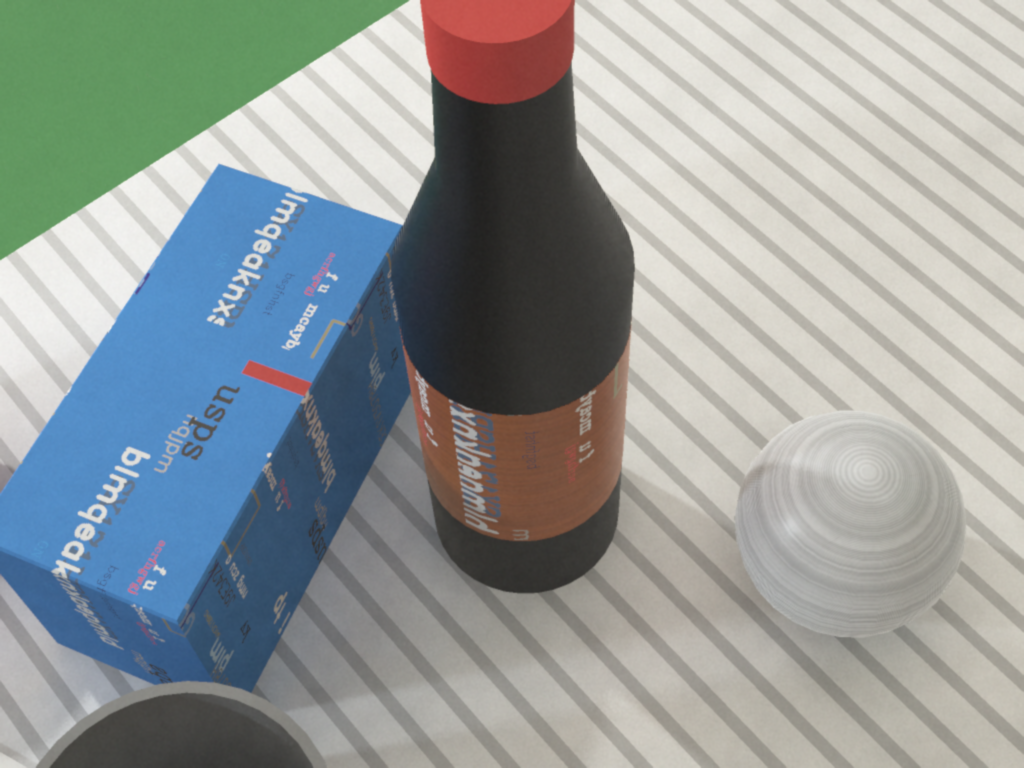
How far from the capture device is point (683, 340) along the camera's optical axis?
0.518 m

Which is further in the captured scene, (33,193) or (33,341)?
(33,193)

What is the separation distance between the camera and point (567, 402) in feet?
1.225

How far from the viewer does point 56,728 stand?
0.455 m

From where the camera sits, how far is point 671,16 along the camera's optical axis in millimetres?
594

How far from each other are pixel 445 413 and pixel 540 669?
11.2 centimetres

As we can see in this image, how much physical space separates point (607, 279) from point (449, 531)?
133 millimetres

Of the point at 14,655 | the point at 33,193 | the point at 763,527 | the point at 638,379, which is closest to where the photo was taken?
the point at 763,527

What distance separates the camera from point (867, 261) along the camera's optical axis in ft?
1.745

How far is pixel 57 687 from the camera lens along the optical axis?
462 millimetres

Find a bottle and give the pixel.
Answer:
(514, 303)

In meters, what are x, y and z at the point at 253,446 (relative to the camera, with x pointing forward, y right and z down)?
(0.411, -0.071, 0.017)

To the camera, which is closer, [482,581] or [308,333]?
[308,333]

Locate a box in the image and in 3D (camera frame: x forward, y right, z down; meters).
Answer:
(213, 438), at (0.413, -0.082, 0.015)

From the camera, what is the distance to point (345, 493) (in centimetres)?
48.0

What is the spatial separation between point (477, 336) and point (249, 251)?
0.121 meters

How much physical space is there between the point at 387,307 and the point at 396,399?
0.160 feet

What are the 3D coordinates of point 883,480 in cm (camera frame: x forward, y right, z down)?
(41.5, 10.3, 2.7)

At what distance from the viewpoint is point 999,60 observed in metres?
0.577
